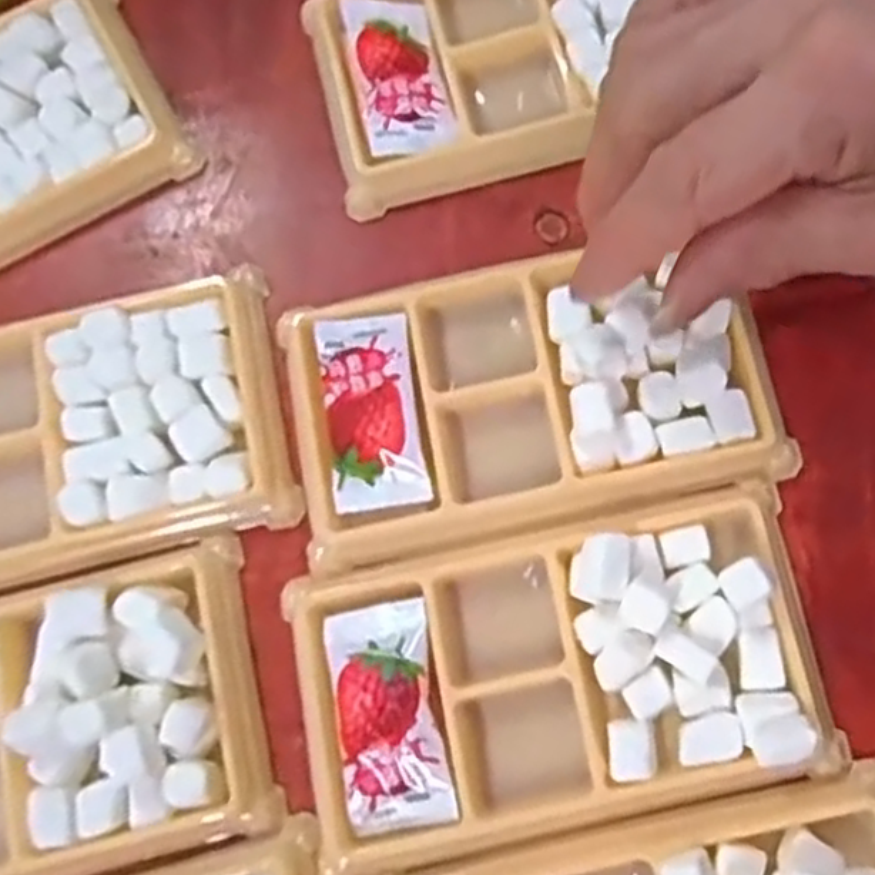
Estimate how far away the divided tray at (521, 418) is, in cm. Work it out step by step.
Edges: (295, 445), (760, 349)
Real span ≈ 13.3 cm
Span in pixels = sqrt((760 - 295)^2 + (445 - 349)^2) = 475 px
Focal length ≈ 990 px
Depth = focal length * real span / span in pixels = 990 * 13.3 / 475 = 27.7 cm
